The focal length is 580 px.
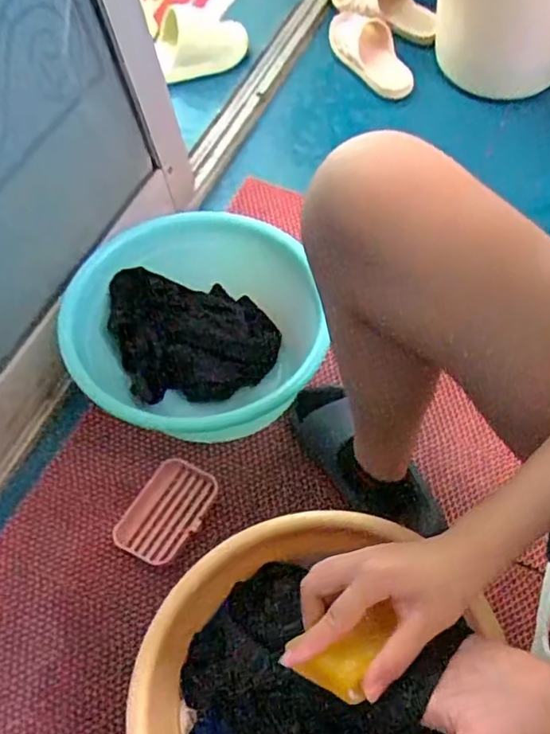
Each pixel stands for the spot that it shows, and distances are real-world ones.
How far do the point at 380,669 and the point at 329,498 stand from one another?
44.0 centimetres

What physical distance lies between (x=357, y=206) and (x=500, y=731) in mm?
357

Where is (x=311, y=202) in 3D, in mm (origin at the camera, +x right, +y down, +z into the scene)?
(29, -110, 437)

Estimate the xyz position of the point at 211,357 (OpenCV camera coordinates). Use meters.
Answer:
(-0.084, -0.006, 0.850)

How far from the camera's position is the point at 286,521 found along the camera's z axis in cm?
60.5

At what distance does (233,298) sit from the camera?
0.879 meters

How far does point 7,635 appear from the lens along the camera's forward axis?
0.738m

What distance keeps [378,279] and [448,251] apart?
0.193 feet

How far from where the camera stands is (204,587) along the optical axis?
23.11 inches

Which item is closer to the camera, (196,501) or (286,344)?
(196,501)

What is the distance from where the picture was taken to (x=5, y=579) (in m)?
0.754

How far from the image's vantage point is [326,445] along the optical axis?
2.514 feet

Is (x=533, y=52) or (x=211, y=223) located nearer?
(x=211, y=223)

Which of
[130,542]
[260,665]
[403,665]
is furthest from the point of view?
[130,542]

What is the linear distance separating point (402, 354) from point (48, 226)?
518mm

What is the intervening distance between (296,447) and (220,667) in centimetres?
29.4

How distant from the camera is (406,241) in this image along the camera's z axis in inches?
18.11

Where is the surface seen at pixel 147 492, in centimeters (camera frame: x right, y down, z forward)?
(-16.1, 16.7, 76.4)

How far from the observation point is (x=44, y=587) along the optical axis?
0.773 m

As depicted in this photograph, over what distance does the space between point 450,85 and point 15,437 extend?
0.949m

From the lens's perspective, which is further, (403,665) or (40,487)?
(40,487)

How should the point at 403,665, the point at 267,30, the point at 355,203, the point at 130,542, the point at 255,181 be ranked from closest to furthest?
the point at 403,665 < the point at 355,203 < the point at 130,542 < the point at 255,181 < the point at 267,30

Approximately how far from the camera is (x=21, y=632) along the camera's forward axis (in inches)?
29.41
